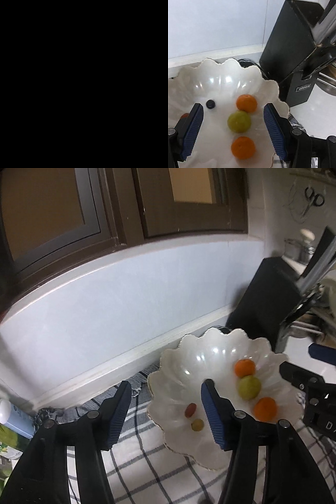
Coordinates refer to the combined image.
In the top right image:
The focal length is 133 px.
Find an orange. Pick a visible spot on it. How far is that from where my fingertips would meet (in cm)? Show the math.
Where the fingertips would meet: at (234, 106), depth ~ 12.9 cm
Orange: at (246, 102), depth ~ 27.3 cm
Ahead = object depth - fingertip depth = 27.3 - 12.9 = 14.4 cm
Right of the fingertips ~ 2.7 cm
Down from the fingertips ~ 3.3 cm
Distance = sqrt(ahead**2 + right**2 + down**2) = sqrt(14.4**2 + 2.7**2 + 3.3**2) = 15.0 cm
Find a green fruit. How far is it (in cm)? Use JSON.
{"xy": [239, 121], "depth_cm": 24.1}
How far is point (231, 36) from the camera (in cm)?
35.4
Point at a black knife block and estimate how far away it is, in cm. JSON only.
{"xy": [292, 50], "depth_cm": 21.3}
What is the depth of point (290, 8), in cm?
19.0
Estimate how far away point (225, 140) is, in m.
0.250
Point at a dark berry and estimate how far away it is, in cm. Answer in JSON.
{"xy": [210, 104], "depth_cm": 29.8}
